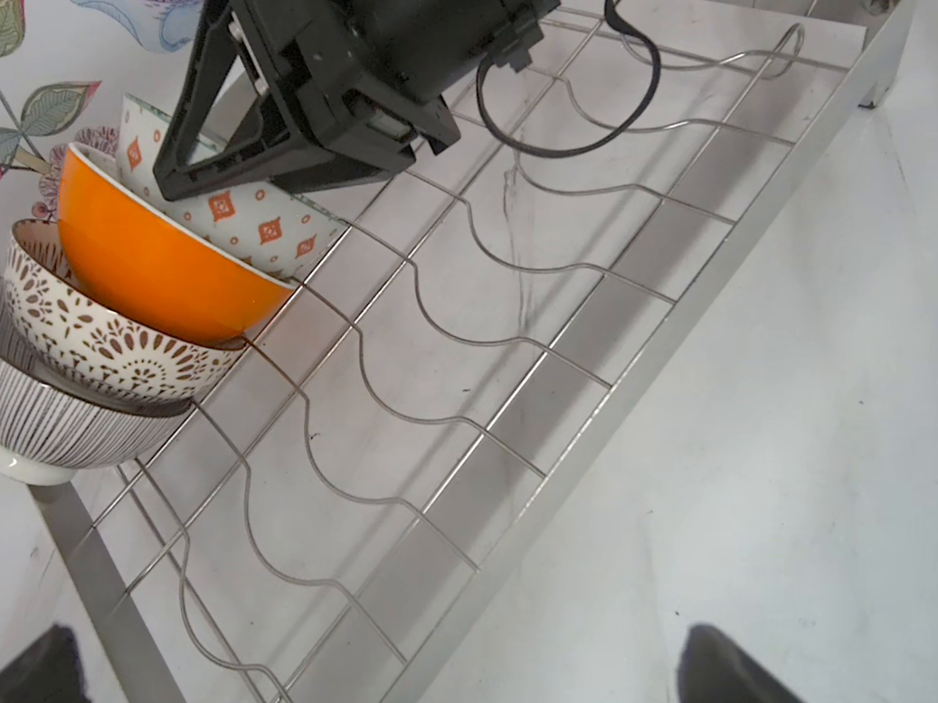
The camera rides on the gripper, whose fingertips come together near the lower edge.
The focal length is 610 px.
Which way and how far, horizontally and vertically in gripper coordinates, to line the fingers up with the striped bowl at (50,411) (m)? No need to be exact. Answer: 0.13 left; 0.05 down
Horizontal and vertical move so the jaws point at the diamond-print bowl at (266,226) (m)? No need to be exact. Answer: 0.05 left; 0.00 up
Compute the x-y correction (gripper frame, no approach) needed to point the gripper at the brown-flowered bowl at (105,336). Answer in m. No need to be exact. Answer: 0.11 left; 0.03 down
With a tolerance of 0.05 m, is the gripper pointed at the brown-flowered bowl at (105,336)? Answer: No
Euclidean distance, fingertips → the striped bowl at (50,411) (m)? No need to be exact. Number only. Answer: 0.19
